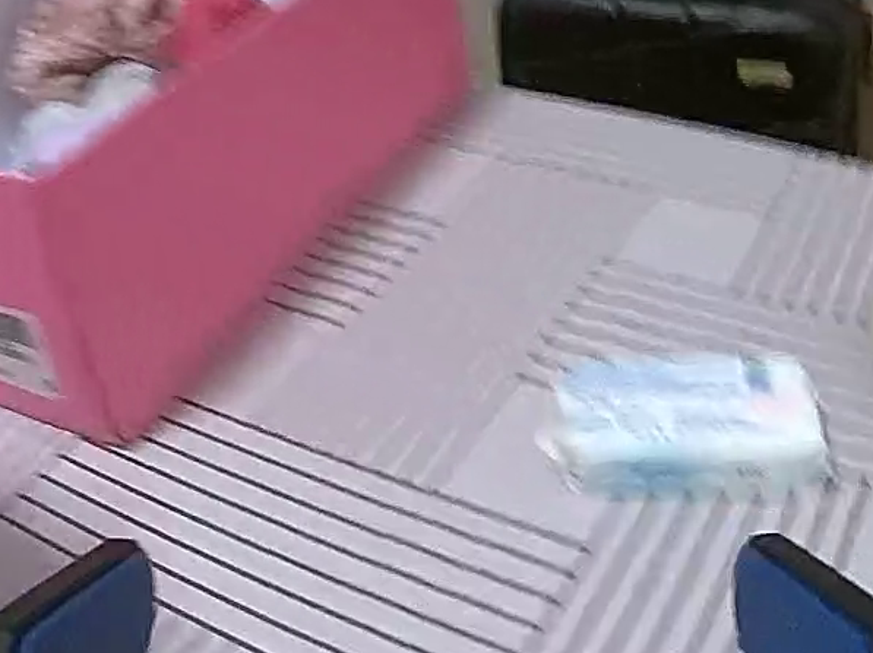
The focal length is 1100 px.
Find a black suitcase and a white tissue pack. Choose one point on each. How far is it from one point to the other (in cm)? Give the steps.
Black suitcase: at (685, 44), depth ≈ 97.0 cm
White tissue pack: at (692, 427), depth ≈ 31.6 cm
Gap across the image ≈ 31.8 cm
Depth gap = 97.0 - 31.6 = 65.4 cm
Distance = sqrt(gap across the image^2 + depth gap^2) = sqrt(31.8^2 + 65.4^2) = 72.7 cm
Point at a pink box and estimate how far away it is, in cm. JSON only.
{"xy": [224, 190], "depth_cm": 38.4}
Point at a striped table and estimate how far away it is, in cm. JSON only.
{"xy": [399, 555], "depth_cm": 31.3}
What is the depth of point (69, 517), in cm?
33.5
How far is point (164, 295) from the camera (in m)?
0.36
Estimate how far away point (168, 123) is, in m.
0.35
